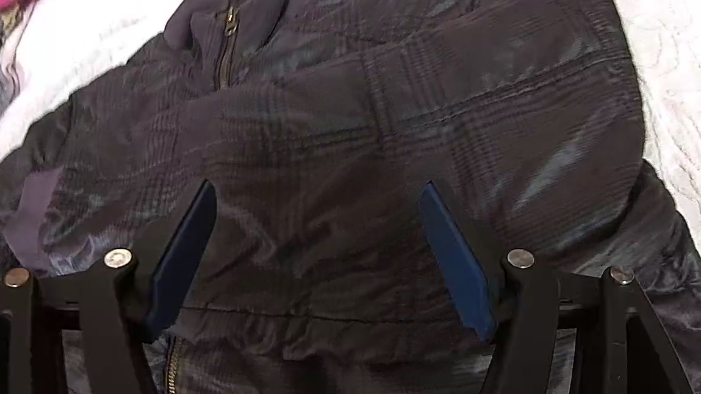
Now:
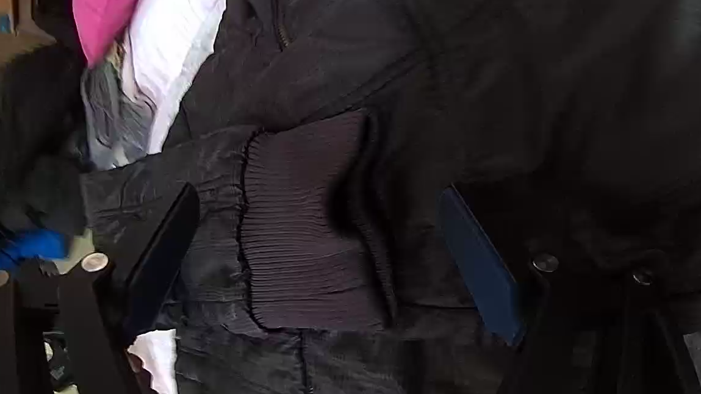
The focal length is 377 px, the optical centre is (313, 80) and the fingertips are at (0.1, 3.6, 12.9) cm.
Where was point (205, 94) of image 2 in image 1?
[105, 98]
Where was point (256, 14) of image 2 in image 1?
[197, 49]
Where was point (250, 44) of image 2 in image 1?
[181, 71]
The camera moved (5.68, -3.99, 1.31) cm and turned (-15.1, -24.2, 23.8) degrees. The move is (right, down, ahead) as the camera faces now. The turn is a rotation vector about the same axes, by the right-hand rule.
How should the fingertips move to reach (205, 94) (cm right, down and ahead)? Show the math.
Same point in image 1: (105, 98)
Lens distortion: too large to triangulate
Estimated depth ≈ 35.3 cm
Right of the camera ≈ -10.5 cm
Down from the camera ≈ 1.3 cm
Offset = (right, down, depth) - fingertips = (-10.5, 1.3, 35.3) - (0.1, 3.6, 12.9) = (-10.6, -2.3, 22.4) cm
Between the fingers? no
